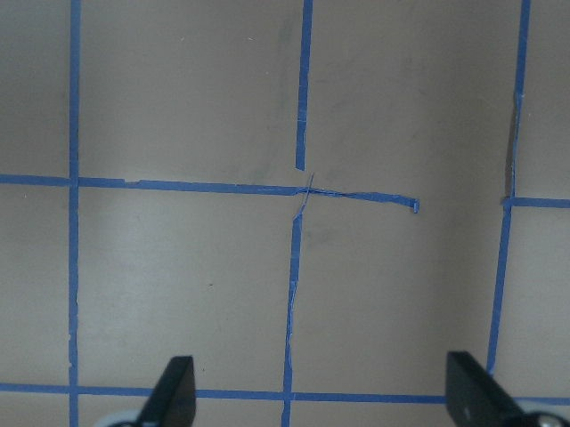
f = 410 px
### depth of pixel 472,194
46.7 cm.

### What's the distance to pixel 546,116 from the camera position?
46.0 cm.

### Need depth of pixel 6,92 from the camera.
43.7 cm.

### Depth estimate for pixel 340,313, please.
47.6 cm.

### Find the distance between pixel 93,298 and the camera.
46.4 cm.

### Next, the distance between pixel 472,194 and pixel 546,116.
11.8 cm.

